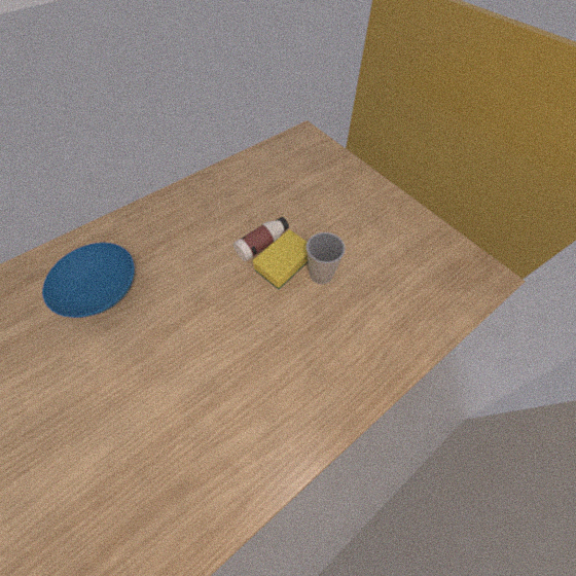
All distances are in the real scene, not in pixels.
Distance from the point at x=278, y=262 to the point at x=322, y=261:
10.1 cm
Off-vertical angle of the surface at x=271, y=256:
90 degrees
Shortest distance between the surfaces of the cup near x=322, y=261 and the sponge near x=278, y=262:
1.1 cm
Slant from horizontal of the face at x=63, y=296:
42 degrees
